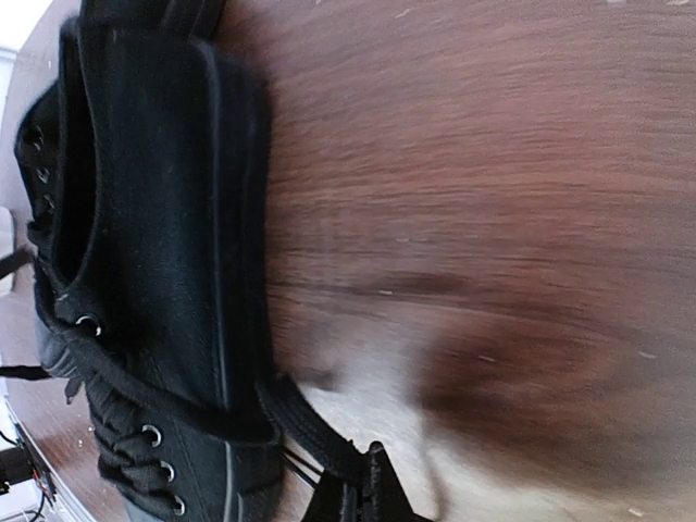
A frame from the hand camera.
camera range to the spot at pixel (489,343) (cm) ... 9.8
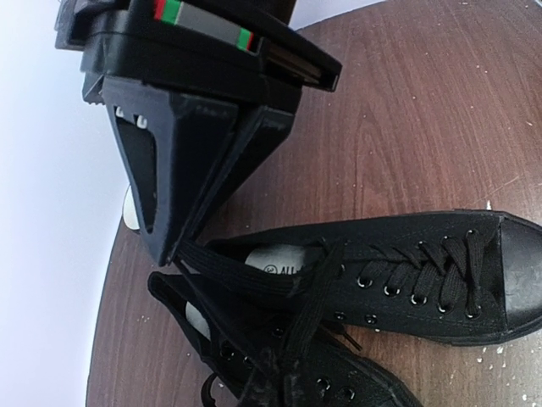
camera range to the spot at pixel (455,299) (cm) ... 12.7
